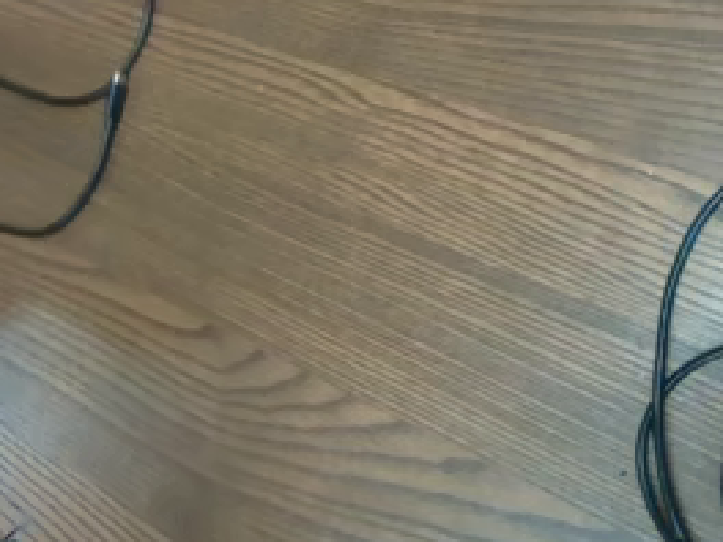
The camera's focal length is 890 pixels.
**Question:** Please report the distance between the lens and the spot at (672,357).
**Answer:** 397 mm

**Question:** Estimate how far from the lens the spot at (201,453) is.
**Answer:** 517 mm

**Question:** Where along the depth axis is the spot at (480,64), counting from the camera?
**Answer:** 457 mm

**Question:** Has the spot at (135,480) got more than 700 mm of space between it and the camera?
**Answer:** no

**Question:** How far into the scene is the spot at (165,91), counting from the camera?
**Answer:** 556 mm

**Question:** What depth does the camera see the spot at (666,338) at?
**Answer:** 399 mm

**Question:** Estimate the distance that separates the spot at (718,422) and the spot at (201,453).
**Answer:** 283 mm

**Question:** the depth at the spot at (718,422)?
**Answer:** 386 mm

